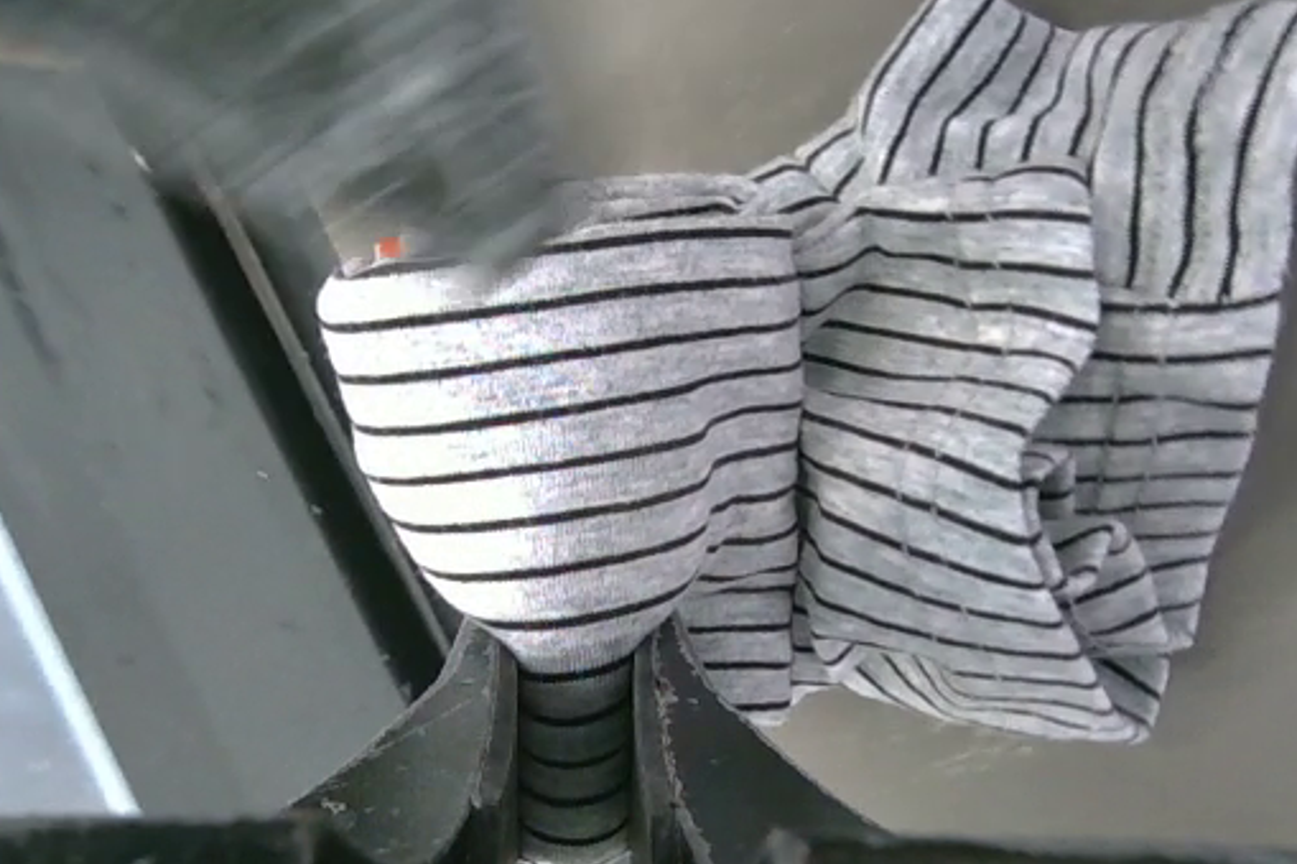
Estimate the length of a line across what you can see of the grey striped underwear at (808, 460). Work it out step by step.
Actual span ≈ 10.5 cm
Endpoints: (463, 610), (1289, 253)
Apparent span = √((1289 − 463)² + (610 − 253)²) = 900 px
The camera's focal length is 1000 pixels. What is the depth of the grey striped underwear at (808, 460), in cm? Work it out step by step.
Depth = focal length × actual span / apparent span = 1000 × 10.5 / 900 = 11.7 cm
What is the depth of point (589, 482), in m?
0.112
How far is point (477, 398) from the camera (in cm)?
11.0
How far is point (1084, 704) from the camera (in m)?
0.128
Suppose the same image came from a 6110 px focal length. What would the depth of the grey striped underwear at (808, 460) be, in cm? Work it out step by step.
Depth = focal length × actual span / apparent span = 6110 × 10.5 / 900 = 71.3 cm
